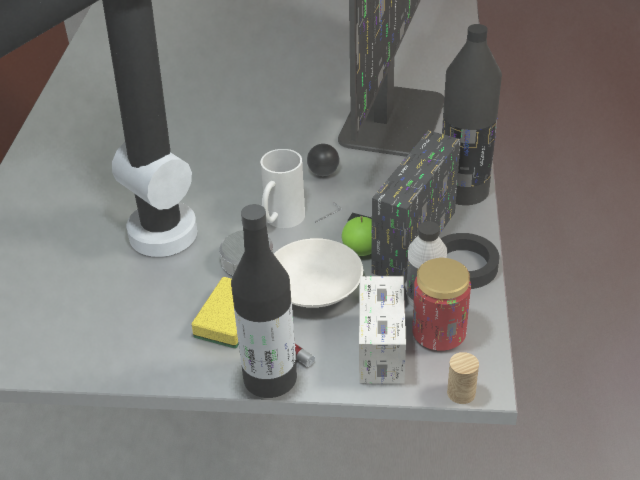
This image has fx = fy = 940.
### which of the spot at 497,446 and the monitor at 369,68 does the camera see from farther away
the spot at 497,446

### Along the viewing direction, how far away is the spot at 221,262 in m?
1.49 m

### Distance, the spot at 221,262 to the ball at 323,159 in m?
0.28 m

